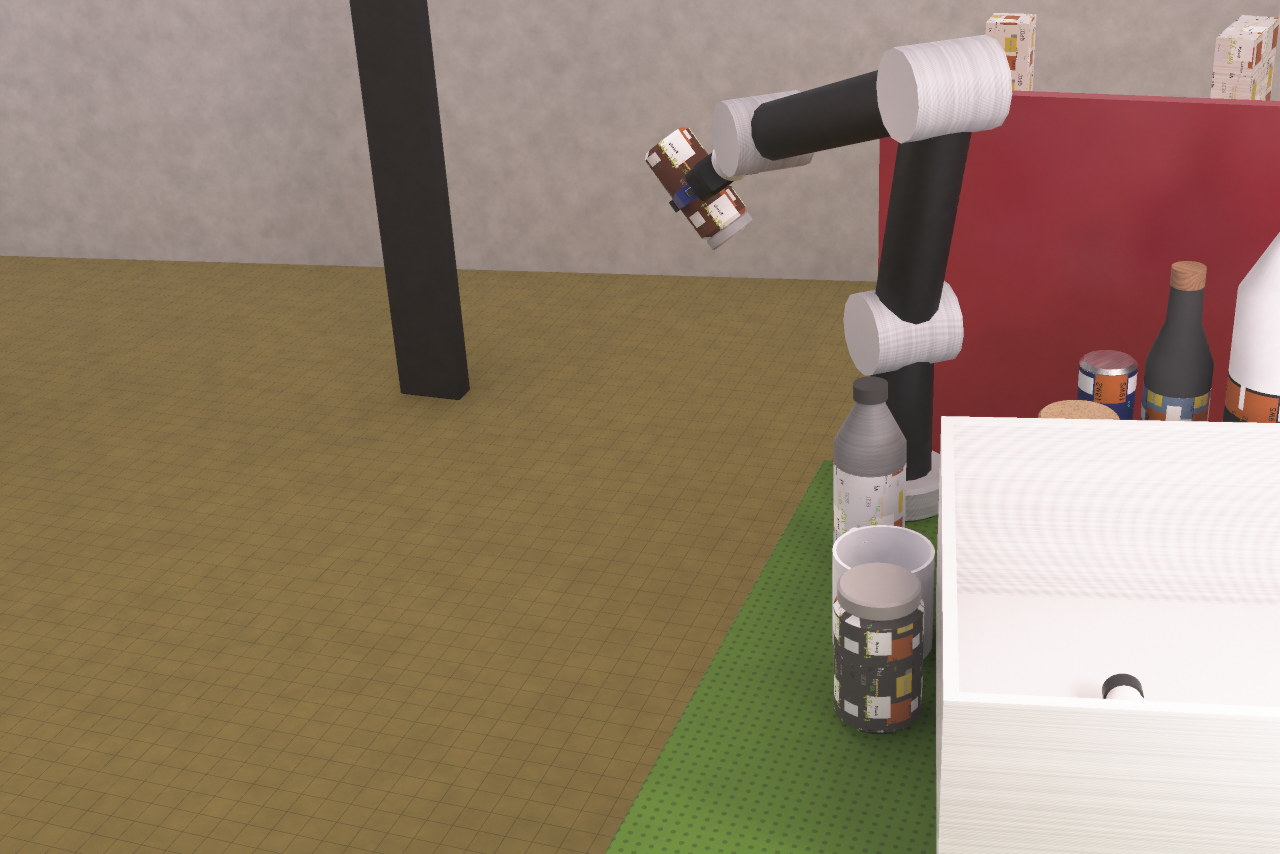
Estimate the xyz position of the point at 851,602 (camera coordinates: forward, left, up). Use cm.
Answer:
(122.6, -15.7, -13.0)

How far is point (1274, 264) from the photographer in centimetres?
138.2

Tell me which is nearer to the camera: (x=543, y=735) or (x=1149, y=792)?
(x=1149, y=792)

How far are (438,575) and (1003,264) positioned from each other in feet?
5.294

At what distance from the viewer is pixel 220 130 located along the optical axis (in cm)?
461.2

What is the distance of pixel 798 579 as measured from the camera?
1478 millimetres

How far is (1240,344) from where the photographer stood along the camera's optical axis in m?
1.419

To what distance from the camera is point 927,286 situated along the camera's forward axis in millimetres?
1456

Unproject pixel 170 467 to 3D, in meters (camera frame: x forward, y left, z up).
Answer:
(3.632, 1.034, -0.089)

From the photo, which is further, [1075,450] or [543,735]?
[543,735]

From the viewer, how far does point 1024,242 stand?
1.813 metres

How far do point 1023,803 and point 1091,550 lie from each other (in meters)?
0.400

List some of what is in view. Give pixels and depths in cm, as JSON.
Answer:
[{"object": "jar", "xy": [878, 648], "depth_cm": 122.9}]

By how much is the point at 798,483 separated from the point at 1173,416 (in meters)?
1.911

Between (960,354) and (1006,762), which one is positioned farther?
(960,354)

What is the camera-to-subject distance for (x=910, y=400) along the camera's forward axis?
152.1 cm

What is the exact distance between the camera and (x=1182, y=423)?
1339mm

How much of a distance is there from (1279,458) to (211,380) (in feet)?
10.283
